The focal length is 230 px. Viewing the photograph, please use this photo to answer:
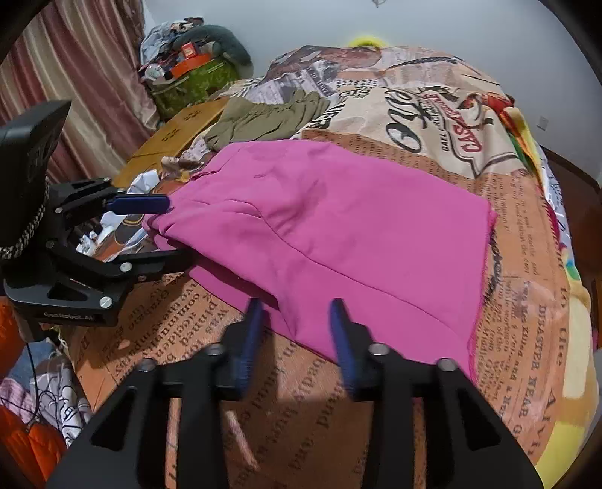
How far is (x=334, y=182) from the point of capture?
18.9 cm

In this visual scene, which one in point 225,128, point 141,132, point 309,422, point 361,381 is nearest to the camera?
point 361,381

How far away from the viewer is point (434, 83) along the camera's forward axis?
379mm

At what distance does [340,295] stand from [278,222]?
0.210 feet

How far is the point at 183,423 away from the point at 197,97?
1.730 m

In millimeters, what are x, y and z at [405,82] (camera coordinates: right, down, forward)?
(282, -426, 425)

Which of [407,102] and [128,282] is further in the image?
[407,102]

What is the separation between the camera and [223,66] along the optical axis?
4.076 ft

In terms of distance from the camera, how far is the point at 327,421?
3.58 inches

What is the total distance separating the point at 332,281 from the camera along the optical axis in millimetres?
137

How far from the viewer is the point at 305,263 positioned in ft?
0.472

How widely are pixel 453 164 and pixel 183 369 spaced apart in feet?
1.227

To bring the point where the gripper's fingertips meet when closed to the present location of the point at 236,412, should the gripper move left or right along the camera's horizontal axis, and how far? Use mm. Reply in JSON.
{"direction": "left", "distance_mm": 30}

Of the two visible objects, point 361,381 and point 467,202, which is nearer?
point 361,381

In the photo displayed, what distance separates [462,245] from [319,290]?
13.1cm

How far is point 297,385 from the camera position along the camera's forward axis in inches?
4.09

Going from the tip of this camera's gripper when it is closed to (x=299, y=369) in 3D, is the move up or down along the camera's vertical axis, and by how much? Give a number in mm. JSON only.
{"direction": "down", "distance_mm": 26}

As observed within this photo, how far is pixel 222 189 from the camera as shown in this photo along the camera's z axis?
19.2 centimetres

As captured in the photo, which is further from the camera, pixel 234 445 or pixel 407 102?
pixel 407 102

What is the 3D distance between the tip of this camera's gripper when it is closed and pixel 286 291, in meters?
0.014

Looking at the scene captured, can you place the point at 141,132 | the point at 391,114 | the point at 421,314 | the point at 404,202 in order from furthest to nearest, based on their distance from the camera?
the point at 141,132 → the point at 391,114 → the point at 404,202 → the point at 421,314

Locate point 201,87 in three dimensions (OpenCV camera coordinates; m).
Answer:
(-0.615, -1.073, 1.174)

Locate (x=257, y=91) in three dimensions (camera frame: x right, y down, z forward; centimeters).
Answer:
(-11.4, -48.6, 58.8)

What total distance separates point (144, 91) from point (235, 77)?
0.757 metres

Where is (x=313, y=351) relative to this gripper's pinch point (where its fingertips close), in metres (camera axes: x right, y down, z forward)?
(0.009, 0.017, -0.014)

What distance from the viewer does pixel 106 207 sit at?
0.466 ft

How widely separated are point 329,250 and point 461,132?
0.352 meters
